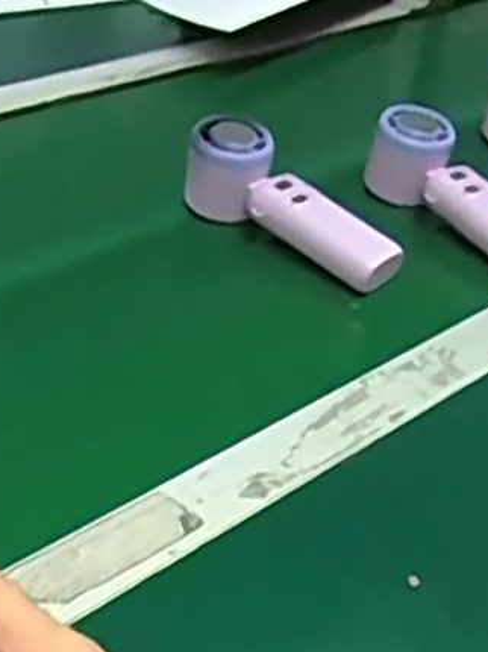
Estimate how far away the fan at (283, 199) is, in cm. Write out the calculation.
Edge pixels: (187, 151), (404, 255)
Real size ≈ 15.9 cm
Size in the image = sqrt((404 - 187)^2 + (255 - 151)^2) = 241 px
Focal length ≈ 1020 px
Depth = focal length * real size / size in the image = 1020 * 15.9 / 241 = 67.3 cm
